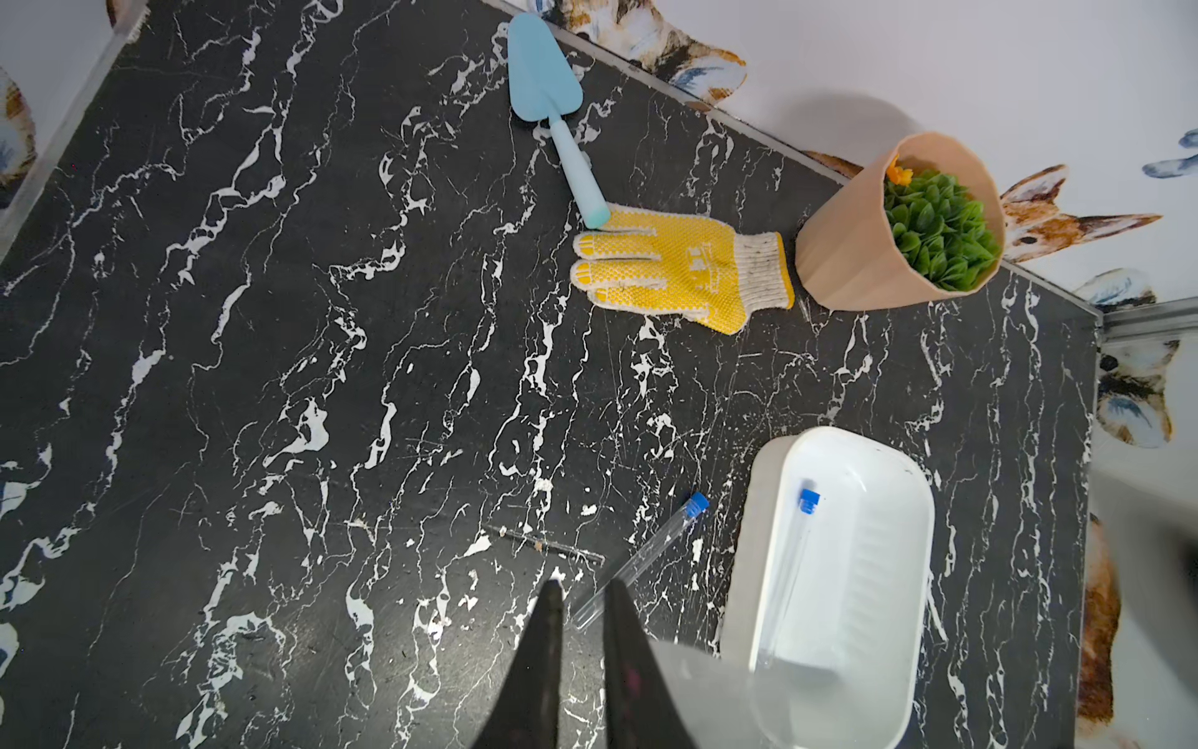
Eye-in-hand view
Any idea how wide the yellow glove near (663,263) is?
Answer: 10.2cm
